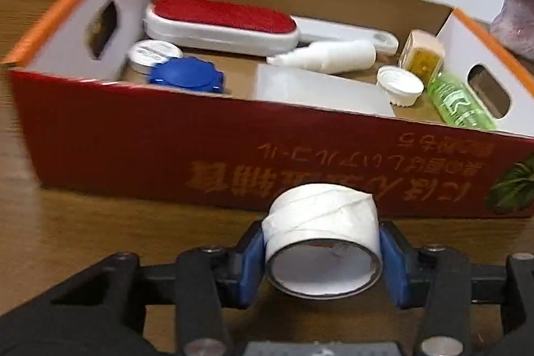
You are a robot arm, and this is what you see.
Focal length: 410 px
[request] Turned upside down by a half turn, would the image show the red cardboard box near (x=99, y=133) in its right half?
A) yes B) no
[reply] A
[request] Which way must the camera pan, left or right, for the red cardboard box near (x=99, y=133) to leave the frame without ever passing the middle?
A) right B) left
[reply] A
[request] Looking from the camera, on which side of the blue cap near (x=186, y=72) would you fail to find the white tape roll, right or left?
A) right B) left
[reply] B
[request] If a depth image from this camera shows near things brighter, would the blue cap near (x=186, y=72) appear brighter than the white tape roll?
A) yes B) no
[reply] B
[request] Which way would a fan aimed from the blue cap near (x=186, y=72) at the white tape roll push the air, left or right as seen by the camera?
A) left B) right
[reply] B
